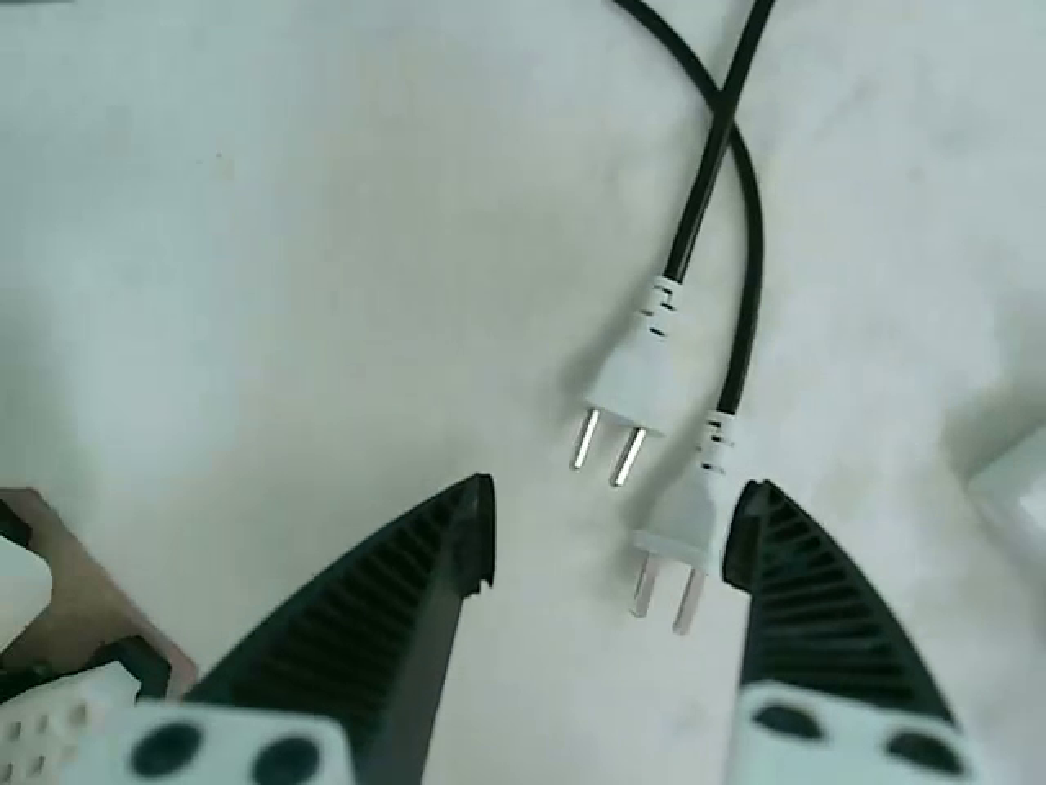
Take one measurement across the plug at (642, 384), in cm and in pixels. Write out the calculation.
Physical span ≈ 2.2 cm
Edge pixels: (603, 363), (679, 404)
Apparent span = √((679 - 603)² + (404 - 363)²) = 86 px
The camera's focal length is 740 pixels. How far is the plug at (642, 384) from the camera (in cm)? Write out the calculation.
Depth = focal length × physical span / apparent span = 740 × 2.2 / 86 = 18.9 cm
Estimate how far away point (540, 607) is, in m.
0.19
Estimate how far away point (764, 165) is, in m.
0.18
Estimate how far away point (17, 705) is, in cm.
16.2
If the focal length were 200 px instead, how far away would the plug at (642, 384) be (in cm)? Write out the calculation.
Depth = focal length × physical span / apparent span = 200 × 2.2 / 86 = 5.1 cm
